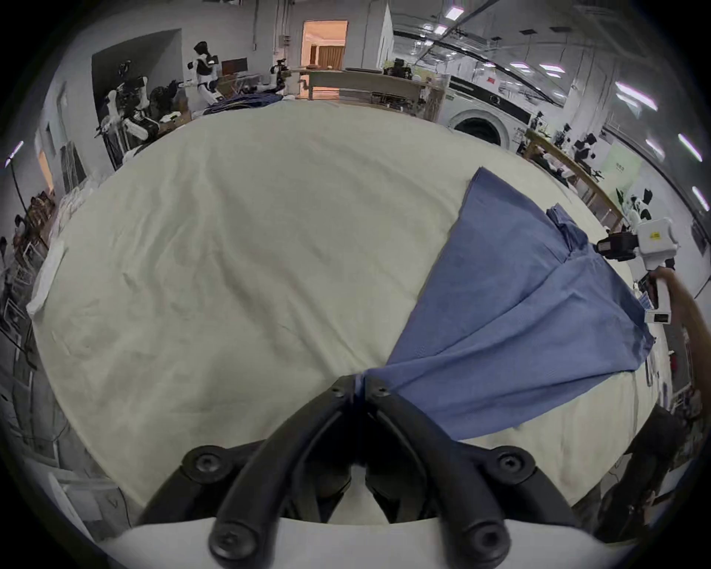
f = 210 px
Q: Where along the depth axis is the surface at (481, 143), counting from the camera?
A: roughly 590 mm
Q: Say the depth of the surface at (506, 145).
A: roughly 929 mm
Q: Has the surface at (439, 110) got more than 510 mm of space between it and the camera? Write 1 for yes and 0 for no.
A: 1
Q: More than 1000 mm between the camera and the surface at (463, 134)? Write 1 for yes and 0 for no.
A: 0
